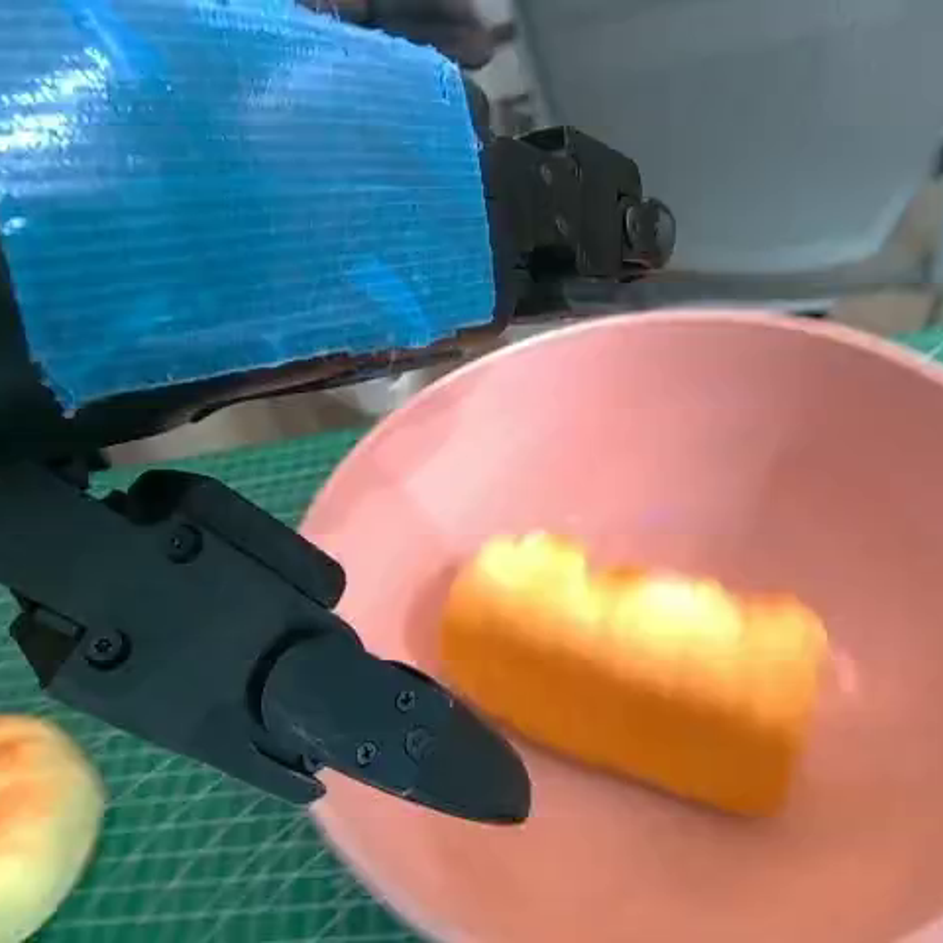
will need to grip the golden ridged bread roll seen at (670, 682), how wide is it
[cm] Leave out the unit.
5.8
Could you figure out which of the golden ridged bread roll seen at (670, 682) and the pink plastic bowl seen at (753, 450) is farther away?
pink plastic bowl
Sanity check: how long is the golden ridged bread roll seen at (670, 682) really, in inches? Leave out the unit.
4.3
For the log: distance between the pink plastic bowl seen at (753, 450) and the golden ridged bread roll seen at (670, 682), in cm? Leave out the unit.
8.9
